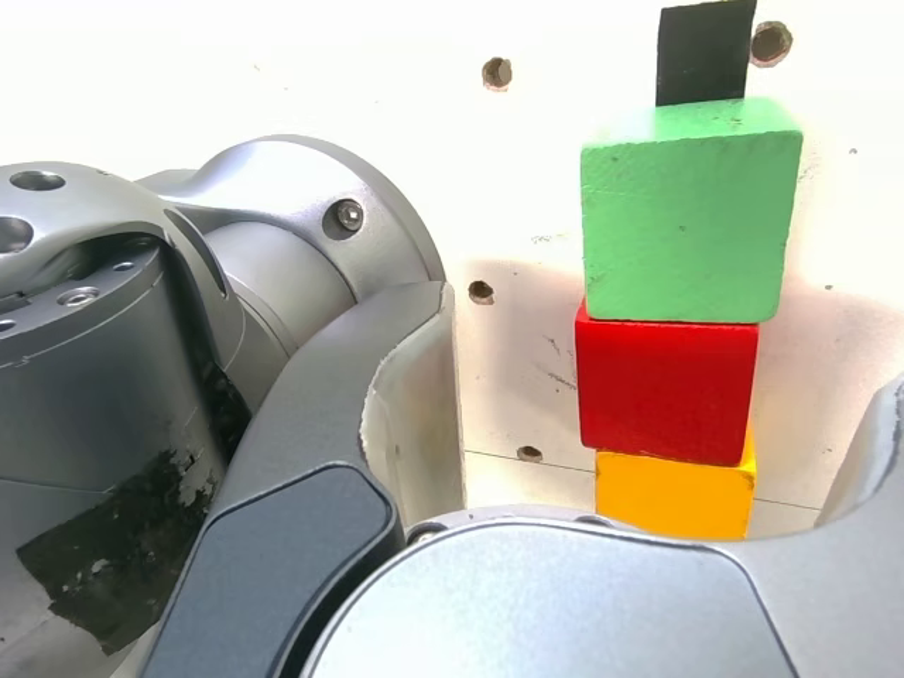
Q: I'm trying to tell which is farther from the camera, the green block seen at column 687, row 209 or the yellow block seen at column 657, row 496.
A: the yellow block
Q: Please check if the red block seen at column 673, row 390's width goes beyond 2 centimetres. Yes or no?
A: yes
